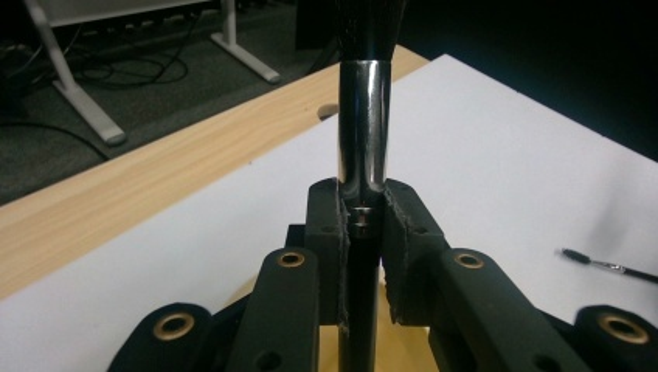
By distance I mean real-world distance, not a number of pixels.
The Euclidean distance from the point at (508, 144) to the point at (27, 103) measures 65.6 inches.
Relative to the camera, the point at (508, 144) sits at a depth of 15.9 inches.
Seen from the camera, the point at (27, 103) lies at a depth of 50.9 inches.
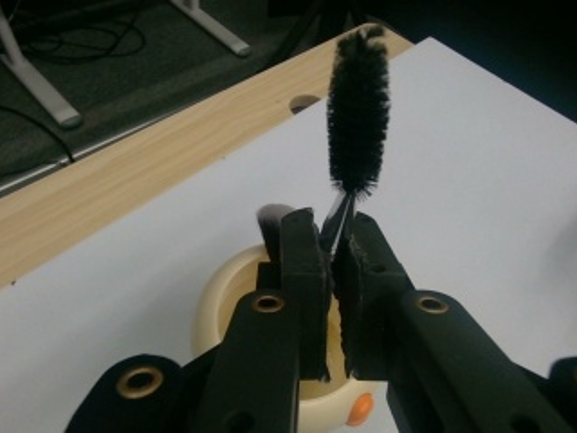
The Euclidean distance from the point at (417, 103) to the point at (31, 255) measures 17.2 inches.
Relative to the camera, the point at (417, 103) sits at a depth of 18.9 inches.
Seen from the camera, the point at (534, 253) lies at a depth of 14.7 inches.
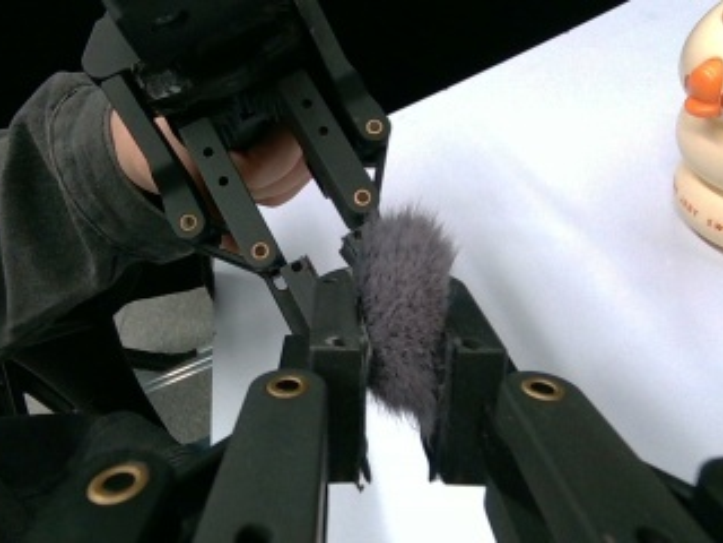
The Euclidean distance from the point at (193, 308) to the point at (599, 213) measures 55.2 inches.
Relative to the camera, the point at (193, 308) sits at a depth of 59.7 inches.
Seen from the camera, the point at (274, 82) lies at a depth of 6.2 inches.
